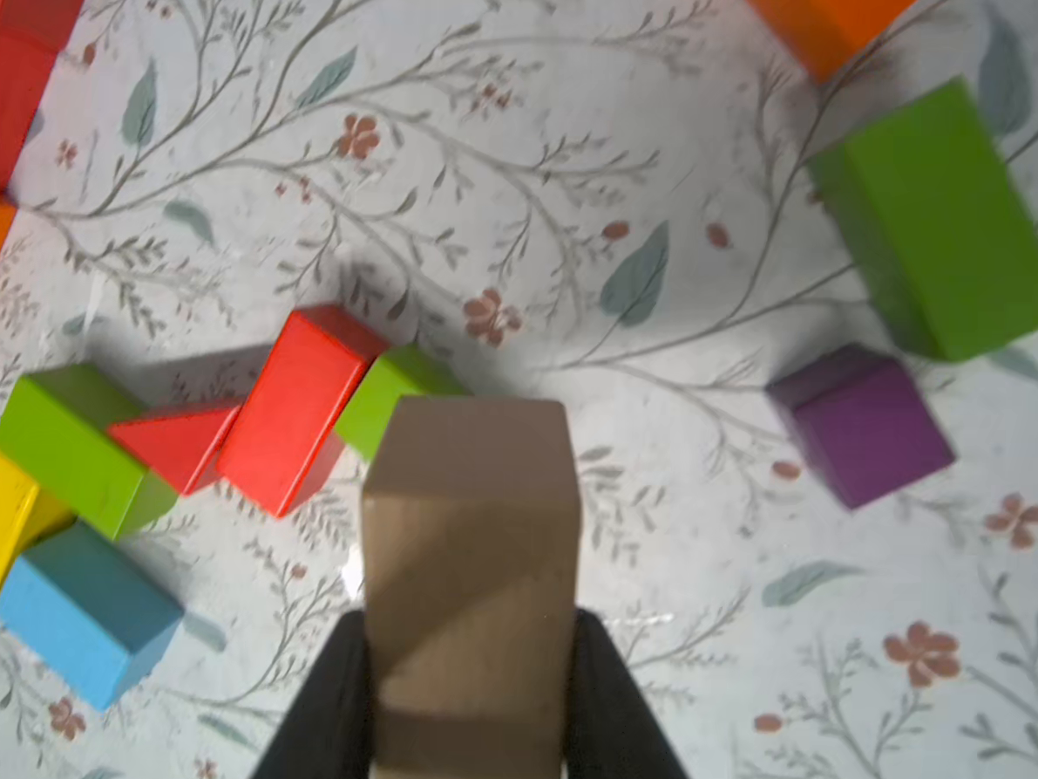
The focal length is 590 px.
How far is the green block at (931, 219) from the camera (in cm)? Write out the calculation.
Real size ≈ 6.0 cm
Edge pixels: (882, 119), (995, 348)
Size in pixels = sqrt((995 - 882)^2 + (348 - 119)^2) = 255 px
Depth = focal length * real size / size in pixels = 590 * 6.0 / 255 = 13.9 cm
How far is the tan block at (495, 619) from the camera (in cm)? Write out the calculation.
Real size ≈ 2.9 cm
Edge pixels: (365, 614), (573, 623)
Size in pixels = sqrt((573 - 365)^2 + (623 - 614)^2) = 208 px
Depth = focal length * real size / size in pixels = 590 * 2.9 / 208 = 8.2 cm
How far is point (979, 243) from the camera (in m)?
0.145
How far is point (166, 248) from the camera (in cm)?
23.0
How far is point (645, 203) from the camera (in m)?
0.188
